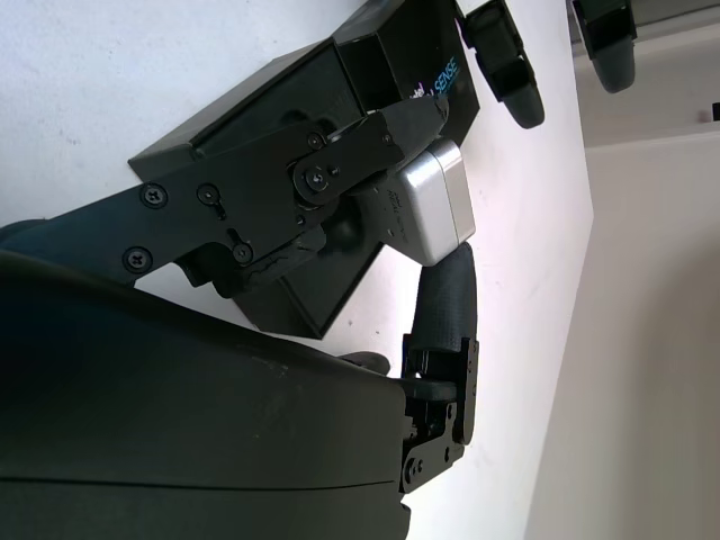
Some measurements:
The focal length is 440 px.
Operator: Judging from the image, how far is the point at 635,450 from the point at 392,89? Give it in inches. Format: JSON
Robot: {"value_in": 23.1}
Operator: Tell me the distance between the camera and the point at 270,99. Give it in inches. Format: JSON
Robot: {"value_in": 6.2}
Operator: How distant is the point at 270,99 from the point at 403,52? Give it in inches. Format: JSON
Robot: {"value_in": 3.9}
